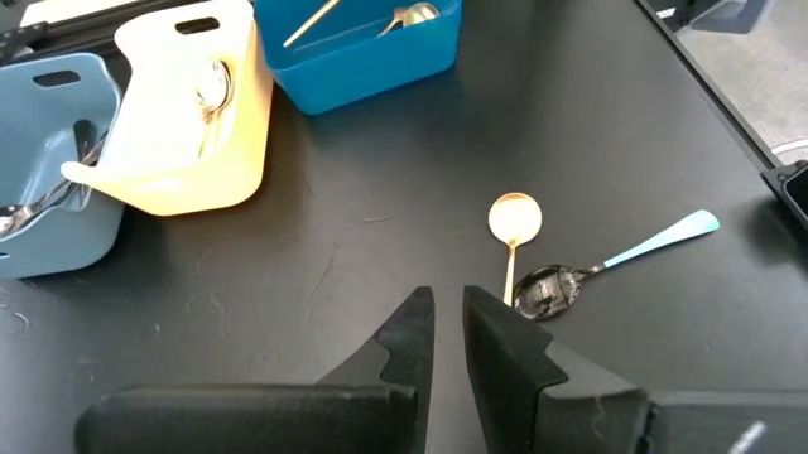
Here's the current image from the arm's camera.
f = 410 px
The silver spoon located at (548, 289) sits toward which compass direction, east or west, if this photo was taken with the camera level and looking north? East
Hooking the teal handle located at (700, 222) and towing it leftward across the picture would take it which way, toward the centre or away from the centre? Toward the centre
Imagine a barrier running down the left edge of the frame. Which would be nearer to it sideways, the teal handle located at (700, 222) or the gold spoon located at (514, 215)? The gold spoon
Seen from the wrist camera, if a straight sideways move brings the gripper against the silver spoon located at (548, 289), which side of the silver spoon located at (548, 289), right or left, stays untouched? Right
